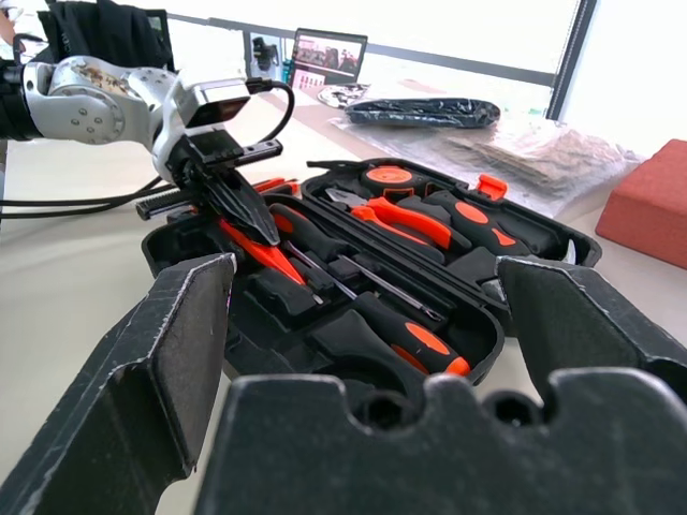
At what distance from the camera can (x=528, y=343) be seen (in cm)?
8.8

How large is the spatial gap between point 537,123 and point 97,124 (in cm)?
56.6

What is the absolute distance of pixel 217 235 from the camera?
0.33m

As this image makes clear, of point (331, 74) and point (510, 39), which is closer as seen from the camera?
point (510, 39)

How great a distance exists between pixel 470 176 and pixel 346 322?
318 millimetres

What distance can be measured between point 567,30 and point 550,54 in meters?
0.05

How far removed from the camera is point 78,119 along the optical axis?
1.090 feet

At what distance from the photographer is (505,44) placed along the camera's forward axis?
3.264 ft

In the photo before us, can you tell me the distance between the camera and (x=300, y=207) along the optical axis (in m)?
0.38

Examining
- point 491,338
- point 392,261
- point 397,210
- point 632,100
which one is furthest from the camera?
point 632,100

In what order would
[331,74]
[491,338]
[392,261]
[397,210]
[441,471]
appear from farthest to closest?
[331,74] → [397,210] → [392,261] → [491,338] → [441,471]

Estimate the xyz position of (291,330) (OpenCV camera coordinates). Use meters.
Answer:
(-0.032, 0.048, 0.269)

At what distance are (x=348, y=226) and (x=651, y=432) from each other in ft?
1.00

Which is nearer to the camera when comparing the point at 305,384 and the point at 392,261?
the point at 305,384

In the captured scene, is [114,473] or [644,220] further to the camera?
[644,220]

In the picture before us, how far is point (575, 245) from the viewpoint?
340 mm

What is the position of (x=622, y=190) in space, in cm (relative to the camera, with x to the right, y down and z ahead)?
(25.8, -5.9, 38.9)

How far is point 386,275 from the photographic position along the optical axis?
30.7 centimetres

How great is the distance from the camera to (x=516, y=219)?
374mm

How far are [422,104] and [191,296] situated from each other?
0.61 meters

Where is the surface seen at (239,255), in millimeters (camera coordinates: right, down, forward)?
(-76, 1, 316)

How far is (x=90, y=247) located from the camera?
348 millimetres

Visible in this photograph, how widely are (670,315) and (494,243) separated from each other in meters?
0.14
